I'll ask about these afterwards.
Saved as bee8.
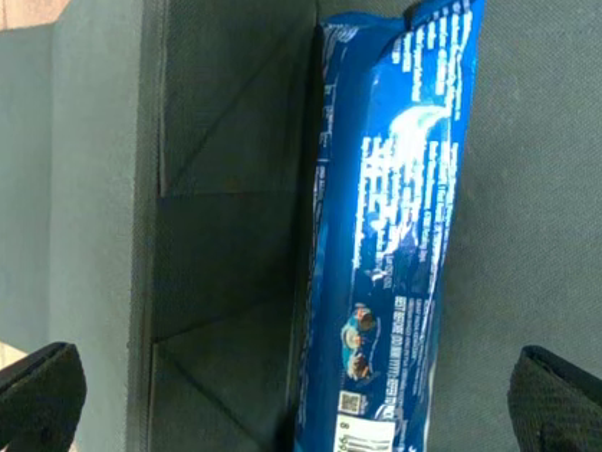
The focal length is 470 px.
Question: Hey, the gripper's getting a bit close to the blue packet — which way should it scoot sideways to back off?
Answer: left

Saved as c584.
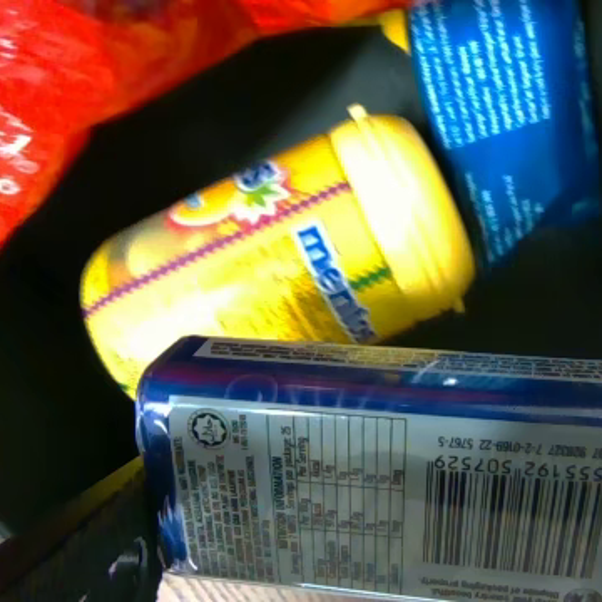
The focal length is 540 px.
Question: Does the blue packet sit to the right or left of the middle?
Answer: right

